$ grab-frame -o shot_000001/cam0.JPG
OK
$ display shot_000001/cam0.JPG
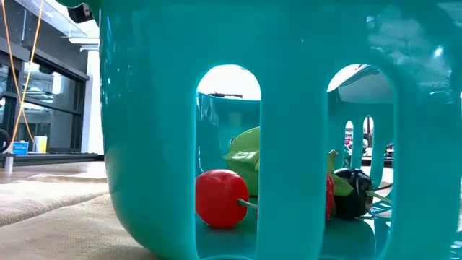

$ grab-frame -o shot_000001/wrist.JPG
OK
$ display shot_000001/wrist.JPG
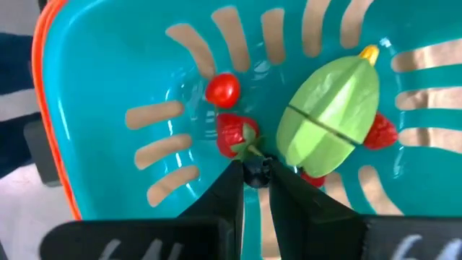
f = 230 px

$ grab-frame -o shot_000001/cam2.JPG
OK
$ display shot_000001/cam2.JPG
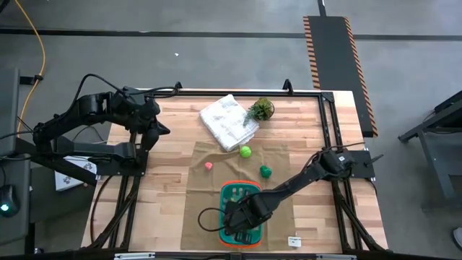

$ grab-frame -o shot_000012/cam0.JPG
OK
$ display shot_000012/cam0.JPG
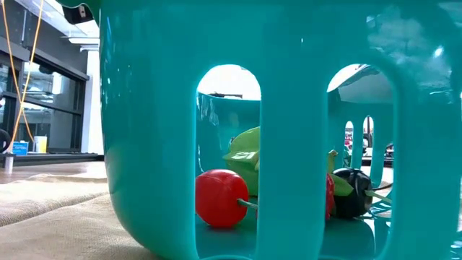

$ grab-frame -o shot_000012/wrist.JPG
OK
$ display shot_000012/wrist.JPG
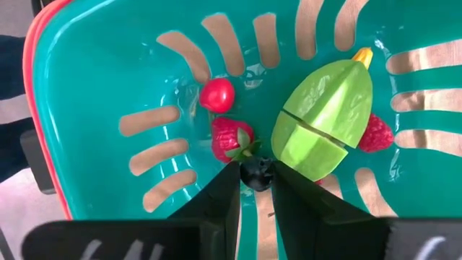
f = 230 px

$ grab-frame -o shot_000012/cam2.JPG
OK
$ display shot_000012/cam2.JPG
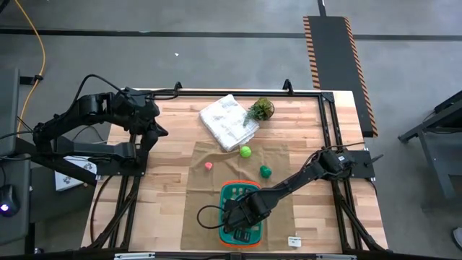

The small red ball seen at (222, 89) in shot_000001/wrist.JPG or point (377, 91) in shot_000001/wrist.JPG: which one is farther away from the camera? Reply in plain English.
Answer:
Between point (377, 91) in shot_000001/wrist.JPG and the small red ball seen at (222, 89) in shot_000001/wrist.JPG, the one that lies farther from the camera is the small red ball seen at (222, 89) in shot_000001/wrist.JPG.
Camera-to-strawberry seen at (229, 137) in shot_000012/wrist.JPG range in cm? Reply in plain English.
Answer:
Relative to the camera, the strawberry seen at (229, 137) in shot_000012/wrist.JPG sits at a depth of 15.9 centimetres.
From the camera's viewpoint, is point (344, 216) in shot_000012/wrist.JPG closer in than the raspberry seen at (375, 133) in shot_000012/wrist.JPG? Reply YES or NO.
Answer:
YES.
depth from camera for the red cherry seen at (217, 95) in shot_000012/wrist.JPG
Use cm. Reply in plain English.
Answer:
The red cherry seen at (217, 95) in shot_000012/wrist.JPG appears at a camera distance of 15.7 centimetres.
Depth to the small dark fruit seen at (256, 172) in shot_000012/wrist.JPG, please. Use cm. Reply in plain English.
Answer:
From where the picture was taken, the small dark fruit seen at (256, 172) in shot_000012/wrist.JPG is about 10.3 centimetres away.
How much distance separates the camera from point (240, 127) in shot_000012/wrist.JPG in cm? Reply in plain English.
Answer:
Point (240, 127) in shot_000012/wrist.JPG appears at a camera distance of 16.0 centimetres.
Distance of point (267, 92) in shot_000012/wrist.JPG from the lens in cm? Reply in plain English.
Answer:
The distance between the lens and point (267, 92) in shot_000012/wrist.JPG is 17.7 centimetres.
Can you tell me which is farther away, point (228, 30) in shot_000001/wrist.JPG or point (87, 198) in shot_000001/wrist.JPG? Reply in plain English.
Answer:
Of the pair point (228, 30) in shot_000001/wrist.JPG and point (87, 198) in shot_000001/wrist.JPG, the one farther out is point (228, 30) in shot_000001/wrist.JPG.
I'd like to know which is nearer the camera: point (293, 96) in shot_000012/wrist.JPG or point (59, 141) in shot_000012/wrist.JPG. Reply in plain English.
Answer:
Between point (293, 96) in shot_000012/wrist.JPG and point (59, 141) in shot_000012/wrist.JPG, the one more in the foreground is point (59, 141) in shot_000012/wrist.JPG.
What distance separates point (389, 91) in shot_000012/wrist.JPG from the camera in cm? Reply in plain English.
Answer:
Looking through the camera, point (389, 91) in shot_000012/wrist.JPG is about 16.5 centimetres away.
